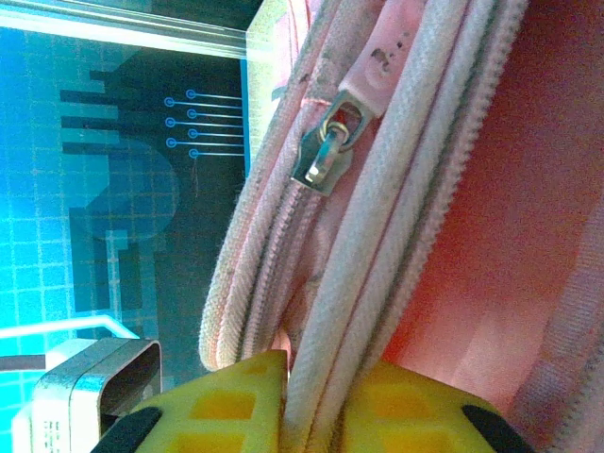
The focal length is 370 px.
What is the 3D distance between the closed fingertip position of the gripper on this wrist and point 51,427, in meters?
0.10

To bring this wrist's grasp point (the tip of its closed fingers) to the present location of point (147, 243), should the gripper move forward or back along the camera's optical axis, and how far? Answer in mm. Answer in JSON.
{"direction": "forward", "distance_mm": 565}

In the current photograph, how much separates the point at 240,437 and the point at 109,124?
693mm

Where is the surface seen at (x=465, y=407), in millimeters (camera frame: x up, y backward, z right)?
(-30, -62, 27)

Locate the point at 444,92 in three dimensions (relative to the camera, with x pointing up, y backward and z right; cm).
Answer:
(2.6, -6.8, 2.6)

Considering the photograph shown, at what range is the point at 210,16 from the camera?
0.64 metres

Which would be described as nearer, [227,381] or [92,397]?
[227,381]

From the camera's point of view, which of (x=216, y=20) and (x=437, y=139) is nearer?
(x=437, y=139)

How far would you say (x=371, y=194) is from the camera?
6.8 cm

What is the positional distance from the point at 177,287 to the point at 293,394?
2.167 ft

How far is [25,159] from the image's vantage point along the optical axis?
0.58 m

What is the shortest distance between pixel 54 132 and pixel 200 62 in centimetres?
28.1

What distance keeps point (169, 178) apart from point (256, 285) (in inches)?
25.01

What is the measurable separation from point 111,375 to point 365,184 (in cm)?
11.2

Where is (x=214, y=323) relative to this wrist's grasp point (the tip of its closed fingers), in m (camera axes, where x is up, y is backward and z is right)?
(0.011, -0.001, -0.024)

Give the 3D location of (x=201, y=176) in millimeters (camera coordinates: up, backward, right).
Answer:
(102, -695, -192)

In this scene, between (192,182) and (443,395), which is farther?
(192,182)

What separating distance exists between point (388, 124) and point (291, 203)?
0.096 feet

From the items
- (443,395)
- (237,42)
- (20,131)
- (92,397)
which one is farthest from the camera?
(237,42)

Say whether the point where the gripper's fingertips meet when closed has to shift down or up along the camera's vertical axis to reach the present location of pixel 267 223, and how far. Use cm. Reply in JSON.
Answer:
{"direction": "up", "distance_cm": 3.6}

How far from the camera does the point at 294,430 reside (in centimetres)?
6.7

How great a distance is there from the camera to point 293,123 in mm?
89

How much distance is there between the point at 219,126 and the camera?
2.318 feet

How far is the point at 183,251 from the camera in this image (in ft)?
2.25

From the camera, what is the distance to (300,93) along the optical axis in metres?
0.09

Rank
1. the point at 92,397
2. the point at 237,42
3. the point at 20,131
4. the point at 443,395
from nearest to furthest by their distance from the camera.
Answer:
the point at 443,395, the point at 92,397, the point at 20,131, the point at 237,42

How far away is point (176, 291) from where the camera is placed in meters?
0.68
